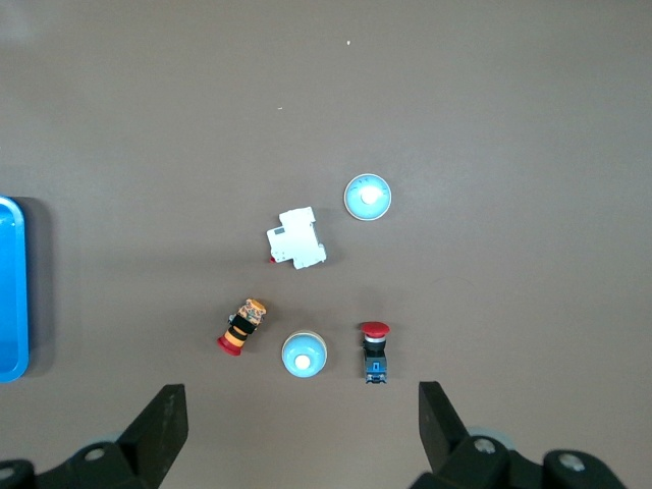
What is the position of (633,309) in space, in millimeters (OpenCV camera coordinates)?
(431, 89, 552)

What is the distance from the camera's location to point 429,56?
53.1 centimetres

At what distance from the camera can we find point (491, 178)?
542 millimetres

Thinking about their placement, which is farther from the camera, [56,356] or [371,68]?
[56,356]

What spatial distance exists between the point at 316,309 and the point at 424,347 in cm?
16.5

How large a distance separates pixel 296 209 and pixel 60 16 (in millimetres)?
423

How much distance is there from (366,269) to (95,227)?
39.2 cm

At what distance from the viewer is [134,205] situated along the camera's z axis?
0.56 meters

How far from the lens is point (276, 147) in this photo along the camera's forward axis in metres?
0.55

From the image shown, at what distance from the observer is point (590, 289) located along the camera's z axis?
551 millimetres

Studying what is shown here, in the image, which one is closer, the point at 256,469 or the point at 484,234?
the point at 484,234

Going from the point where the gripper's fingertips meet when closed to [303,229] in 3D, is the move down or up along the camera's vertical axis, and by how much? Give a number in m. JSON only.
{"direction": "up", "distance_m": 0.081}

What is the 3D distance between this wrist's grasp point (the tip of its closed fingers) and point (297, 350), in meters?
0.38

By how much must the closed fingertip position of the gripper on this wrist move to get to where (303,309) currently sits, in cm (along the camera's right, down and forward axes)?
(-2.5, 3.0, 40.1)

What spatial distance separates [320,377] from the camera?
0.57 metres

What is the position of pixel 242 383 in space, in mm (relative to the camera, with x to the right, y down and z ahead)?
(-125, 201, 576)

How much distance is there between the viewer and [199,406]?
580mm

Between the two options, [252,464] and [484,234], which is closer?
[484,234]

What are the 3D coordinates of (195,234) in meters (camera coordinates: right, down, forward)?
(-0.189, -0.016, 0.559)

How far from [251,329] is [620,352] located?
52.5 cm

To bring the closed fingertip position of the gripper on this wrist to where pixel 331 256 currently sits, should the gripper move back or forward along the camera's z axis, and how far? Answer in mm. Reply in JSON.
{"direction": "forward", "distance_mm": 393}

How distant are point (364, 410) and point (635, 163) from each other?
51.2 cm

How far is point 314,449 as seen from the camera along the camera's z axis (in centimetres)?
58.2

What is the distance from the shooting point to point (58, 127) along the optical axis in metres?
0.55

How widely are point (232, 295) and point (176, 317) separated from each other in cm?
8.9
